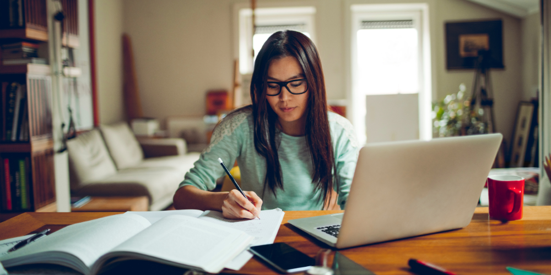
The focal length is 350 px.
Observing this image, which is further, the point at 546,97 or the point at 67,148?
the point at 67,148

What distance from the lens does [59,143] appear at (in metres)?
2.80

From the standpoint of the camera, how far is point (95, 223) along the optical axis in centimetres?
78

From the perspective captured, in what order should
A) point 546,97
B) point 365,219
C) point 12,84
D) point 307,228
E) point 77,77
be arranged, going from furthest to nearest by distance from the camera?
point 77,77 > point 12,84 > point 546,97 > point 307,228 > point 365,219

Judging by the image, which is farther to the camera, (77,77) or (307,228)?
(77,77)

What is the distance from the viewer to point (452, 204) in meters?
0.77

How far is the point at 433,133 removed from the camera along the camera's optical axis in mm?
4520

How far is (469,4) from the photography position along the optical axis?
174 inches

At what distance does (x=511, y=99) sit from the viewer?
174 inches

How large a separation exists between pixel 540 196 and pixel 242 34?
411 cm

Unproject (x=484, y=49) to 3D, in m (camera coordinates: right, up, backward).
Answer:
(2.64, 1.12, -4.41)

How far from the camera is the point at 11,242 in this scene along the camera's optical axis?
0.78m

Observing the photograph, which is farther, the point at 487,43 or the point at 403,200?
the point at 487,43

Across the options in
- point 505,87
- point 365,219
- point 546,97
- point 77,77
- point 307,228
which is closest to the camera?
point 365,219

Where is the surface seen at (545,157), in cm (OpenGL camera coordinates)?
(85, -6, -110)

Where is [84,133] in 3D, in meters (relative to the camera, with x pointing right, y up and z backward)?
(-1.68, 0.03, -3.07)

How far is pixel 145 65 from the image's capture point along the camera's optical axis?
15.7 ft

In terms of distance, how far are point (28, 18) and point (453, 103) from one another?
4293 mm

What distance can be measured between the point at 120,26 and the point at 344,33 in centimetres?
298

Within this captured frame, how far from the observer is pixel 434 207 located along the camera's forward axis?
0.74 m

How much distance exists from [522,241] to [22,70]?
280 centimetres

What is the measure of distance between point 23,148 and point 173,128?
7.61ft

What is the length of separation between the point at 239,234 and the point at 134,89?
14.6ft
